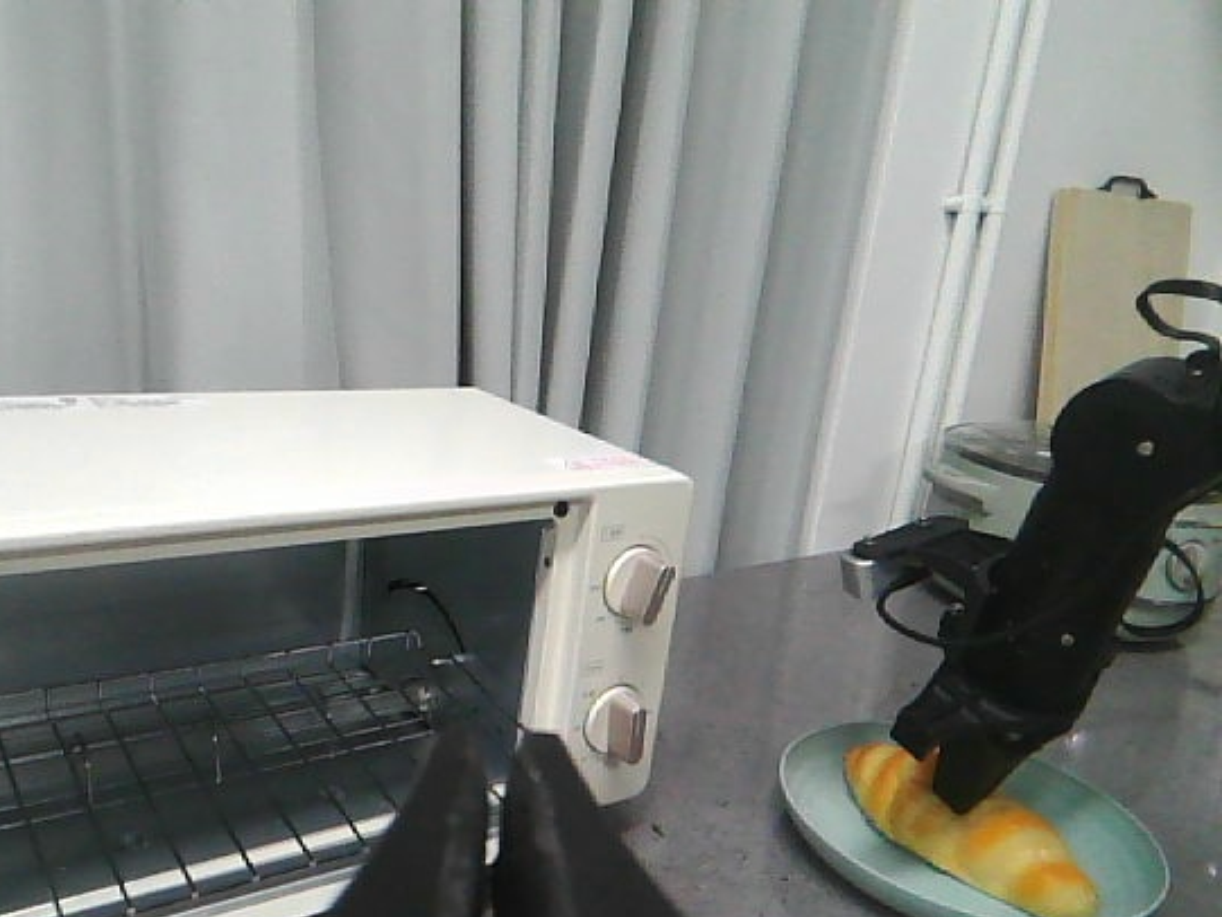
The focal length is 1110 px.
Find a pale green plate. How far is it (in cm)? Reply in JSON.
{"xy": [1114, 848], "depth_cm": 62.2}
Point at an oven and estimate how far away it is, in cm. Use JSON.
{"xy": [161, 642], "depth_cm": 65.3}
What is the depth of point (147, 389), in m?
0.722
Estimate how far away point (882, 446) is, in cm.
110.5
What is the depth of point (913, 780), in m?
0.618
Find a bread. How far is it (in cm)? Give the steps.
Pixel: (1004, 848)
Endpoints: (949, 874), (994, 795)
Size in the image = sqrt((994 - 949)^2 + (874 - 795)^2) = 91 px
Physical size ≈ 4.9 cm
Distance from the camera = focal length * physical size / size in the image = 1110 * 4.9 / 91 = 59.8 cm
